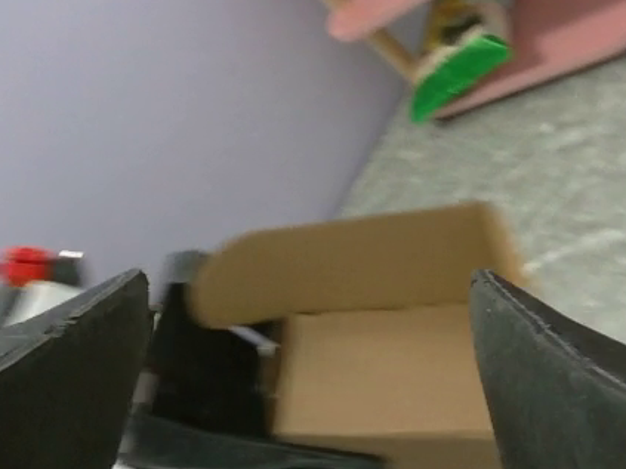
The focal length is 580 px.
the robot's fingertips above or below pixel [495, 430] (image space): Above.
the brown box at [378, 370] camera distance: 255 mm.
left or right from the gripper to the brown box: Right.
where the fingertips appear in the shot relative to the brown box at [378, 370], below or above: Above.
